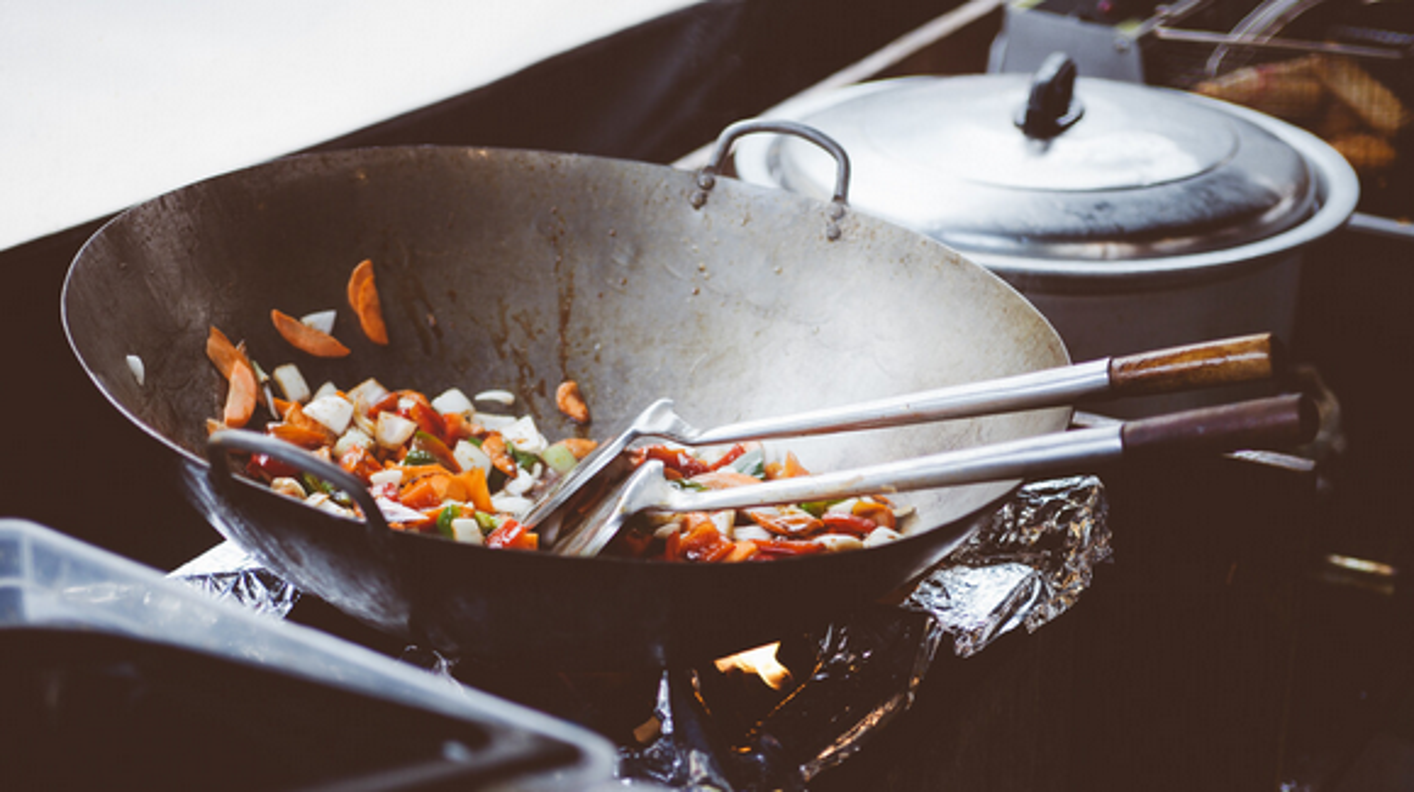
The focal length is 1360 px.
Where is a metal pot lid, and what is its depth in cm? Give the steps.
Location: (1049, 166)
Edges: (742, 152), (1312, 186)
Size in pixels = sqrt((1312 - 742)**2 + (186 - 152)**2) = 571 px
Real size ~ 36.4 cm
Depth = focal length * real size / size in pixels = 1360 * 36.4 / 571 = 86.7 cm
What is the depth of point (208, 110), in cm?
76.3
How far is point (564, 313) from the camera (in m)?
0.815
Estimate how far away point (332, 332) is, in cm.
77.2
